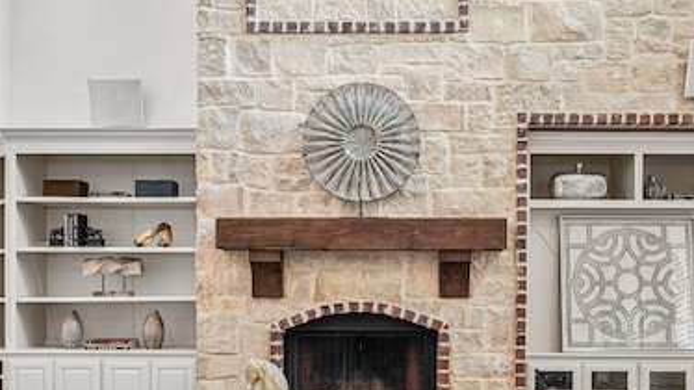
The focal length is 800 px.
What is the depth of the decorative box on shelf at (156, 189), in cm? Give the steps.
Opposite edges: (134, 188), (179, 188)
Actual size ≈ 29.0 cm
Size in the image = 179 - 134 = 45 px
Distance from the camera = focal length * actual size / size in the image = 800 * 29.0 / 45 = 515.6 cm
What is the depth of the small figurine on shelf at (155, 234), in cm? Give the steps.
Opposite edges: (134, 239), (172, 239)
Actual size ≈ 25.2 cm
Size in the image = 172 - 134 = 38 px
Distance from the camera = focal length * actual size / size in the image = 800 * 25.2 / 38 = 530.5 cm
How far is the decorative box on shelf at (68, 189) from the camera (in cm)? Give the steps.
Opposite edges: (41, 188), (89, 189)
Actual size ≈ 30.8 cm
Size in the image = sqrt((89 - 41)^2 + (189 - 188)^2) = 48 px
Distance from the camera = focal length * actual size / size in the image = 800 * 30.8 / 48 = 513.3 cm
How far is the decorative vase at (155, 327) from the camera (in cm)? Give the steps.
Opposite edges: (154, 309), (154, 349)
Actual size ≈ 25.7 cm
Size in the image = 349 - 309 = 40 px
Distance from the camera = focal length * actual size / size in the image = 800 * 25.7 / 40 = 514.0 cm
